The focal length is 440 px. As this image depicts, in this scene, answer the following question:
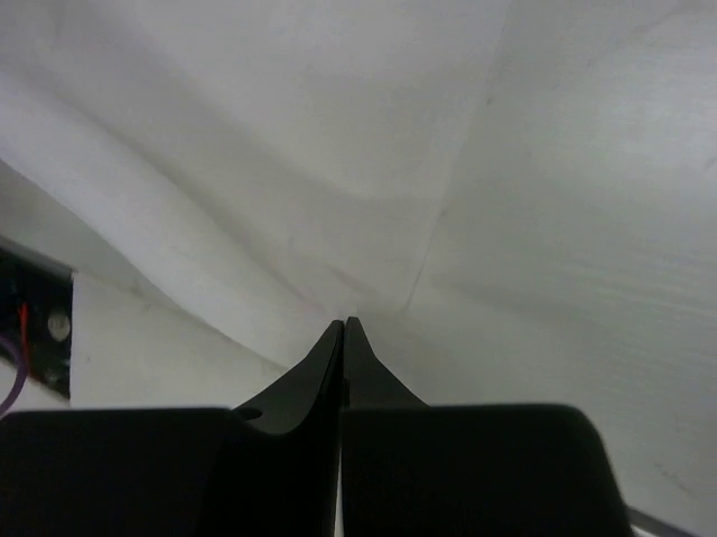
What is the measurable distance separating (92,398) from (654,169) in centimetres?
44.0

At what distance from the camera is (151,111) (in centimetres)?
31.4

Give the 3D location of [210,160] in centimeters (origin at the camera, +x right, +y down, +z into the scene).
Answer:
(-10.1, -7.6, 29.6)

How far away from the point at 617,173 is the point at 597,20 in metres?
0.07

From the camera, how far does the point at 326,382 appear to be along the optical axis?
0.09 metres

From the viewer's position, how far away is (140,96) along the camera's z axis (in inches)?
12.51

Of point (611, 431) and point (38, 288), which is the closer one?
point (611, 431)

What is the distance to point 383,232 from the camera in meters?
0.25

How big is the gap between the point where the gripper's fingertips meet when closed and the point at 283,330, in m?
0.14

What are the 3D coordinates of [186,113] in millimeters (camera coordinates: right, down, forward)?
(-119, -109, 300)

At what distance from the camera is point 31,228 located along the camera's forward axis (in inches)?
15.46

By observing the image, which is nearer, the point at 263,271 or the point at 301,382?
the point at 301,382

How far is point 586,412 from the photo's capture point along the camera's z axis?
212mm

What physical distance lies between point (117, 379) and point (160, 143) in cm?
19.8

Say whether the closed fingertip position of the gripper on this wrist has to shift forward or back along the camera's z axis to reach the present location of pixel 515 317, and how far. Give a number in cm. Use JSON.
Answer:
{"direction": "forward", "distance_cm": 7.3}

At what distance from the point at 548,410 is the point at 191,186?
31.1 cm

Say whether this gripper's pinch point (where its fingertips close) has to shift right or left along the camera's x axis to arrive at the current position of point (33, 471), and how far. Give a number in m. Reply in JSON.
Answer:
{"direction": "left", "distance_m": 0.019}

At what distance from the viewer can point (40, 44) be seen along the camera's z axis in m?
0.36

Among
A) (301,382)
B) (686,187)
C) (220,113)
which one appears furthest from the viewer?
(220,113)

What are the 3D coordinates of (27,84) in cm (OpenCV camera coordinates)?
(-28.6, -16.2, 37.4)

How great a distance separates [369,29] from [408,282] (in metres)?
0.14

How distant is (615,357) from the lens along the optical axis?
0.670 feet

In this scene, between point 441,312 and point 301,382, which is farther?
point 441,312

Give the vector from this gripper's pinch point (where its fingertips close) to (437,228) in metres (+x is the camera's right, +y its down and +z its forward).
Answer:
(0.046, -0.042, 0.085)

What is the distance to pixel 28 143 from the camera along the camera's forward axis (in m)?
0.36

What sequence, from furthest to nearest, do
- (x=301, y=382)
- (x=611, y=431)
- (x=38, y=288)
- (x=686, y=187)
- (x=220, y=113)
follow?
(x=38, y=288)
(x=220, y=113)
(x=611, y=431)
(x=686, y=187)
(x=301, y=382)

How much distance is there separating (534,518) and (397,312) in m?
0.22
